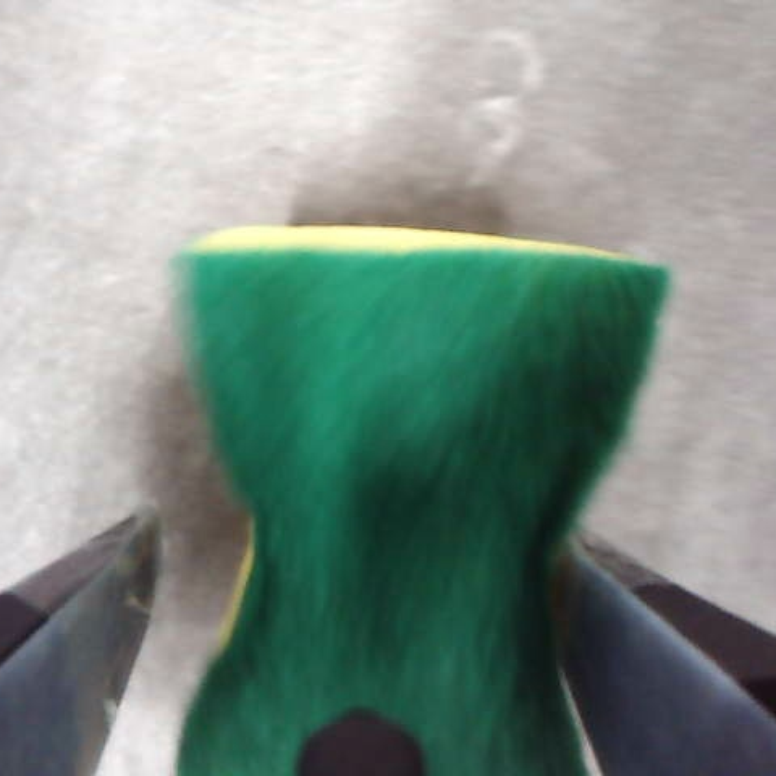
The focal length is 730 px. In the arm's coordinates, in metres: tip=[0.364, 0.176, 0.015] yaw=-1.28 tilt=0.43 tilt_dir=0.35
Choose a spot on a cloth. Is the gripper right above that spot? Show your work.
Cloth: at (417, 487)
Spot straight below the gripper: (348, 526)
Offset right in the picture ≈ 0.010 m
Offset up in the picture ≈ 0.010 m
Picture right, in the arm's axes = (cos(yaw), sin(yaw)) = (cos(-1.28), sin(-1.28)) = (0.287, -0.958)
Picture up, in the arm's axes = (-sin(yaw), cos(yaw)) = (0.958, 0.287)
Move = offset right * picture right + offset up * picture up = 0.010 * (0.287, -0.958) + 0.010 * (0.958, 0.287) = (0.012, -0.007) m
New position = tip + move = (0.364, 0.176) + (0.012, -0.007) = (0.376, 0.169) m
Length of the move = sqrt(0.012^2 + (-0.007)^2) = 0.014 m
Lined up (within 0.02 m)? 0.014 < 0.02, so yes
